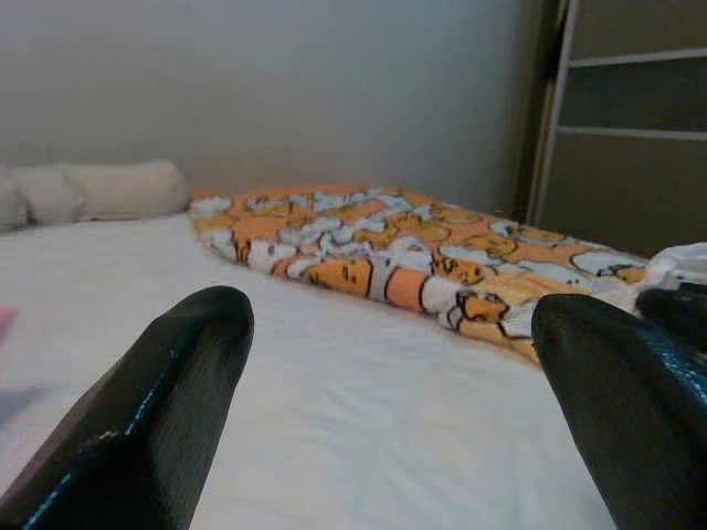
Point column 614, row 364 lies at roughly 7.2cm from the camera.
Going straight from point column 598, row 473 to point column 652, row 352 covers 2.7cm.
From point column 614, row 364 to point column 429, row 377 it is 43.6cm.
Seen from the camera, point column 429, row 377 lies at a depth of 49.4cm.
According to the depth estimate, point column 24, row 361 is 51.2cm from the camera.
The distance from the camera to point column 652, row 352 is 6.8cm.
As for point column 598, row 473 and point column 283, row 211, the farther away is point column 283, row 211.
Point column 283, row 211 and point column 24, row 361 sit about 69.6cm from each other.
